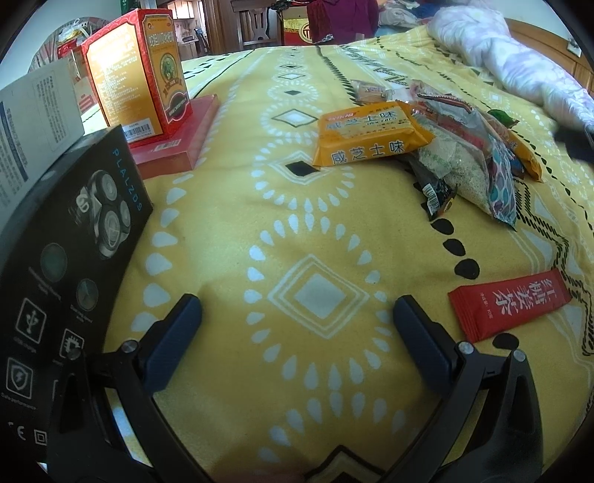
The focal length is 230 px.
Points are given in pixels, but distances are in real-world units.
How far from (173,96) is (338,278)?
232 mm

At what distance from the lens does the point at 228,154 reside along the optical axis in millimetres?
182

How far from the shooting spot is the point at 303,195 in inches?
5.59

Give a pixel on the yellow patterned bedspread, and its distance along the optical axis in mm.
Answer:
(230, 238), 122 mm

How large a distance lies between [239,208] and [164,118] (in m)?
0.14

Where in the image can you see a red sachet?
(511, 308)

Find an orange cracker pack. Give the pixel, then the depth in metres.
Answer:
(368, 134), 0.151 metres

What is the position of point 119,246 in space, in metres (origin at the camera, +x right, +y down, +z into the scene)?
(-0.105, 0.006, 0.108)

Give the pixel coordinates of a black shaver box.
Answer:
(71, 268)

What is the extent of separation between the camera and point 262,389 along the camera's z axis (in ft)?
0.24

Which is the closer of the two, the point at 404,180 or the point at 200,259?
the point at 200,259

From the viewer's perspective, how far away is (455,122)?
145mm

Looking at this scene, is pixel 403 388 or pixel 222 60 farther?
pixel 222 60

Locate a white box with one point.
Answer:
(33, 123)

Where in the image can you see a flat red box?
(178, 138)

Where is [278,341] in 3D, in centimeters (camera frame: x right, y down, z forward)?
(-0.6, 4.3, 8.7)

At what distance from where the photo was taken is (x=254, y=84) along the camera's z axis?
317 mm

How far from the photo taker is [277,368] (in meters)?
0.08

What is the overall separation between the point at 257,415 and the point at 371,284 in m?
0.08

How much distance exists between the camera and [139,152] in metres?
0.18

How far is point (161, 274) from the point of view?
0.357 feet

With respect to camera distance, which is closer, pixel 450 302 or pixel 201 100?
pixel 450 302

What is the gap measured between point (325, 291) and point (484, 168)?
0.16 meters
